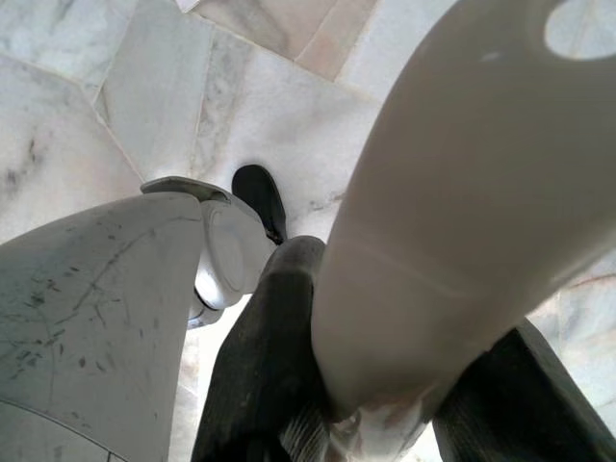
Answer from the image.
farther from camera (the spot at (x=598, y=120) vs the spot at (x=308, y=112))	the spot at (x=308, y=112)
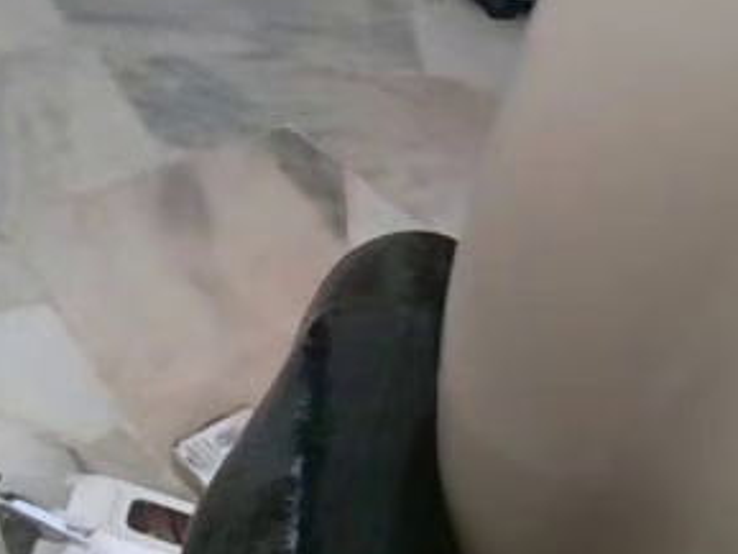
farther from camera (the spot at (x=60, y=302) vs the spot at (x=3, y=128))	the spot at (x=3, y=128)
